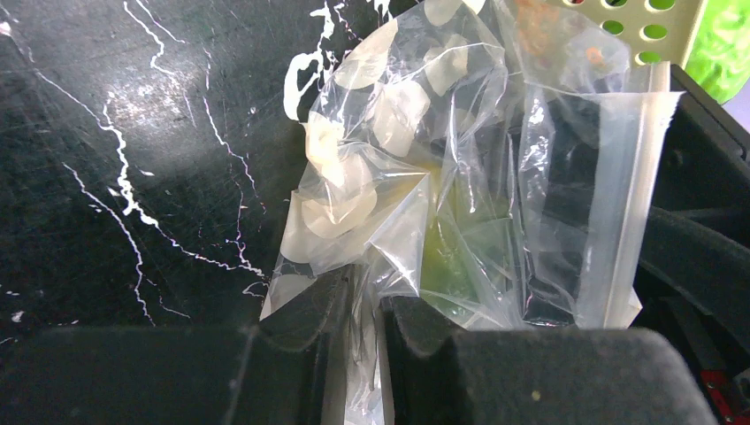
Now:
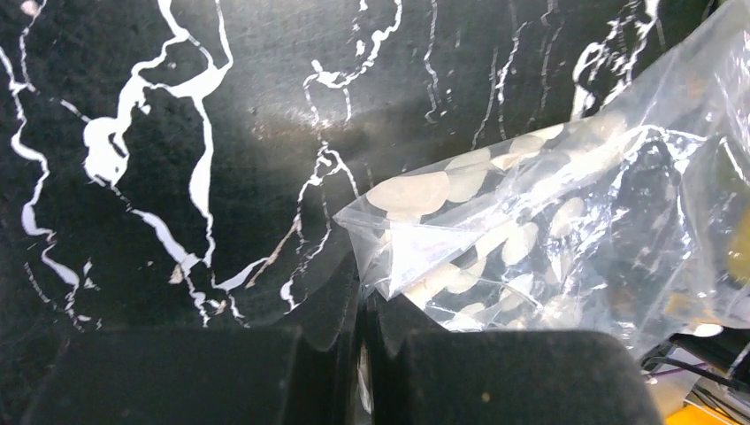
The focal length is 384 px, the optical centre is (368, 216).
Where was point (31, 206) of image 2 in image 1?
out of view
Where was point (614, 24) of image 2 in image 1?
[322, 13]
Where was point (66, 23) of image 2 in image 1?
out of view
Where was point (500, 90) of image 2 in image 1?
[137, 214]
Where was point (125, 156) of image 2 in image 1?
out of view
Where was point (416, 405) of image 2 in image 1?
on the gripper
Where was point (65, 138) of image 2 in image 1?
out of view
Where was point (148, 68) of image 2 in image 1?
out of view
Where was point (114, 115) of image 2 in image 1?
out of view
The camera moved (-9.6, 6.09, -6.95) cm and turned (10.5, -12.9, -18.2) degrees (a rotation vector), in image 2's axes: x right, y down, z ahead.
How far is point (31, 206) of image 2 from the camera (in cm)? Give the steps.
In image 1: out of view, so can't triangulate
Depth by eye: about 11.0 cm
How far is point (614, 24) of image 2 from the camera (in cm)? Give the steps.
In image 1: (322, 13)
Lens distortion: small
With the camera's turn undone = (322, 13) rotated by (-10.5, 12.9, 18.2) degrees = (459, 102)
Parallax in x = 459 - 614 = -155 px
Pixels from centre = 459 - 368 = 91 px
Depth = (focal length * move right - pixels from centre * move ahead) / parallax = (384 * (-9.6) - 91 * (-6.95)) / (-155) = (-3686.4 - (-632.45)) / (-155) = -3053.95 / (-155) = 19.7 cm
